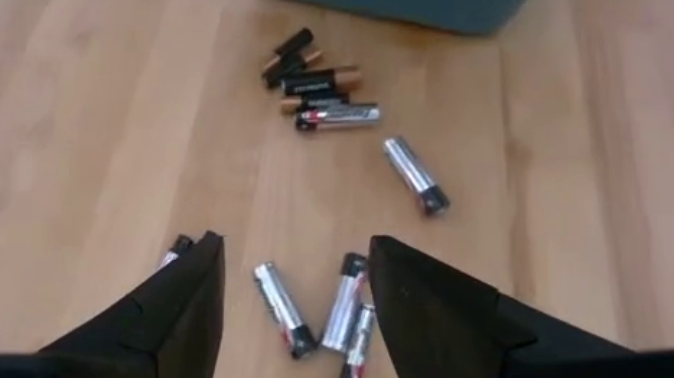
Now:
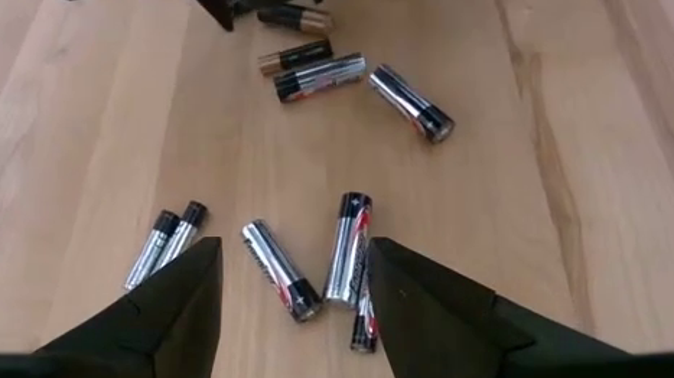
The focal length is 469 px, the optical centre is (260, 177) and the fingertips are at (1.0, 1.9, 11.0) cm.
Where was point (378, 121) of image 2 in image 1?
[383, 183]
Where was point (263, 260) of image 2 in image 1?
[270, 301]
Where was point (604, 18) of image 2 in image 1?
[585, 126]
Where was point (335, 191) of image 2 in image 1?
[339, 248]
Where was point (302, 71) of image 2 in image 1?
[319, 110]
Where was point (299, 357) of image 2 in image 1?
out of view
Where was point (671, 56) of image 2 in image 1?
[629, 175]
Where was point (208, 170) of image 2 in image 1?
[225, 203]
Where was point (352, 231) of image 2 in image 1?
[351, 290]
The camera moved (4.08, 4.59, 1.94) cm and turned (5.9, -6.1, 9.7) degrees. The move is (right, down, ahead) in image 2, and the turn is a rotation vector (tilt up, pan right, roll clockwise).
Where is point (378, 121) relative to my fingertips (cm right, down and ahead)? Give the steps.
Same point in image 1: (383, 183)
Lens distortion: small
Corrected for the turn = (383, 183) rotated by (-5.9, 6.1, -9.7) degrees = (442, 206)
Disparity in y = 206 − 121 = 85 px
Pixels from centre = 206 − 177 = 29 px
Depth = (focal length × move down − pixels from centre × move ahead) ÷ disparity = (469 × 4.59 − 29 × 1.94) ÷ 85 = (2152.71 − 56.26) ÷ 85 = 2096.45 ÷ 85 = 24.7 cm
Right of the camera = (x − centre x) × depth ÷ focal length = (378 − 260) × 24.7 ÷ 469 = 6.2 cm
Down from the camera = (y − centre y) × depth ÷ focal length = (121 − 177) × 24.7 ÷ 469 = -2.9 cm
Offset = (right, down, depth) − fingertips = (6.2, -2.9, 24.7) − (1.0, 1.9, 11.0) = (5.2, -4.8, 13.7) cm
Would closing now pinch that exact spot? no
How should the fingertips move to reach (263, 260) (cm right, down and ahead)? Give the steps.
Same point in image 1: (270, 301)
Lens distortion: small
Corrected for the turn = (270, 301) rotated by (-5.9, 6.1, -9.7) degrees = (347, 348)
Disparity in y = 348 − 260 = 88 px
Pixels from centre = 348 − 177 = 171 px
Depth = (focal length × move down − pixels from centre × move ahead) ÷ disparity = (469 × 4.59 − 171 × 1.94) ÷ 88 = (2152.71 − 331.74) ÷ 88 = 1820.97 ÷ 88 = 20.7 cm
Right of the camera = (x − centre x) × depth ÷ focal length = (263 − 260) × 20.7 ÷ 469 = 0.1 cm
Down from the camera = (y − centre y) × depth ÷ focal length = (260 − 177) × 20.7 ÷ 469 = 3.7 cm
Offset = (right, down, depth) − fingertips = (0.1, 3.7, 20.7) − (1.0, 1.9, 11.0) = (-0.9, 1.8, 9.7) cm
Would closing now pinch that exact spot? no
